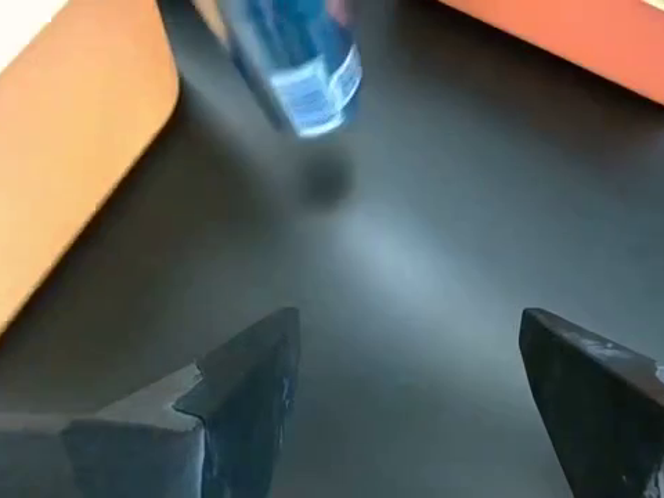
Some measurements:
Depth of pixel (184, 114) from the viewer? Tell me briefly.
Around 29.3 cm.
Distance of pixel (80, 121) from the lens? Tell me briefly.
23.5 cm.
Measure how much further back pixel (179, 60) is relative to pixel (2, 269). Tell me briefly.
Pixel (179, 60) sits 6.0 cm further back.
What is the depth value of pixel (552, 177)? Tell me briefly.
Estimated at 27.3 cm.
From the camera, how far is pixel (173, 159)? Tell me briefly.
28.6 cm, roughly.
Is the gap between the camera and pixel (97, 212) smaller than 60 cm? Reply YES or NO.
YES
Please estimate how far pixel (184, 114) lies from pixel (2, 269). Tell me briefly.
Estimated: 13.2 cm.
